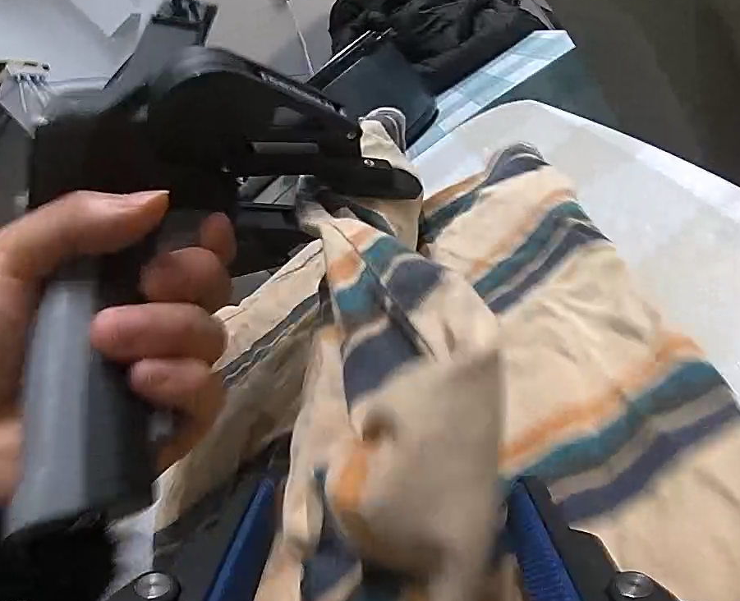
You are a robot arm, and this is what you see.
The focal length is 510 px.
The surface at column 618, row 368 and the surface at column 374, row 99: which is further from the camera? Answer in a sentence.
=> The surface at column 374, row 99 is further.
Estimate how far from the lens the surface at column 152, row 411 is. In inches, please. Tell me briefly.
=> About 5.7 inches from the camera.
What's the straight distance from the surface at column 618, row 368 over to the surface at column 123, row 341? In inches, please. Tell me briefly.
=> Close to 6.3 inches.
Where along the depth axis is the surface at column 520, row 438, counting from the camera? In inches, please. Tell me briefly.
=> 6.3 inches or so.
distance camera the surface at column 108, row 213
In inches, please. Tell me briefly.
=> About 5.8 inches.
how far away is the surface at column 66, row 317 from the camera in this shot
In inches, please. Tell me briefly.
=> 5.5 inches from the camera.
